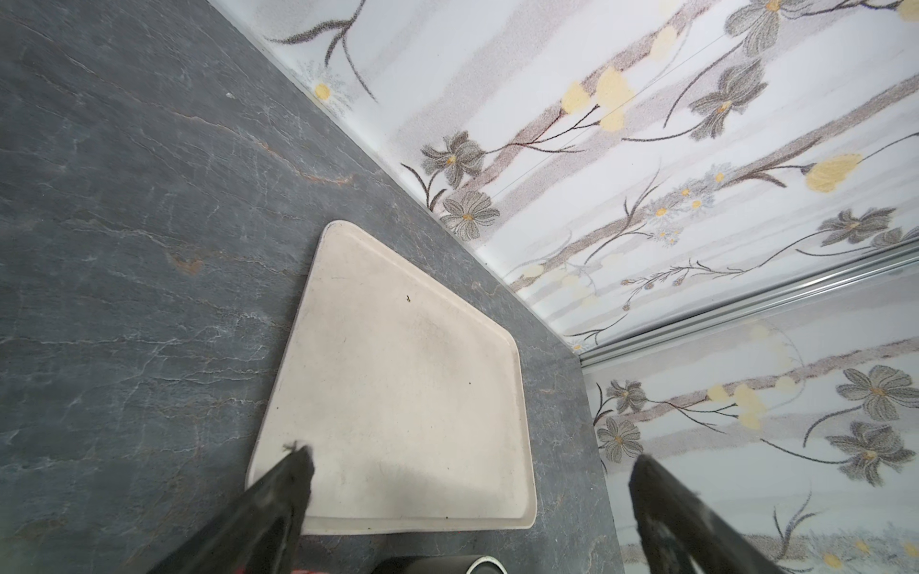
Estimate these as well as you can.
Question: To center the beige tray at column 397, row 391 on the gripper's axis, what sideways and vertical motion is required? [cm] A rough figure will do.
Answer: left: 7, down: 15

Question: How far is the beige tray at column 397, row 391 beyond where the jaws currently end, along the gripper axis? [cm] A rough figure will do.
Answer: 19

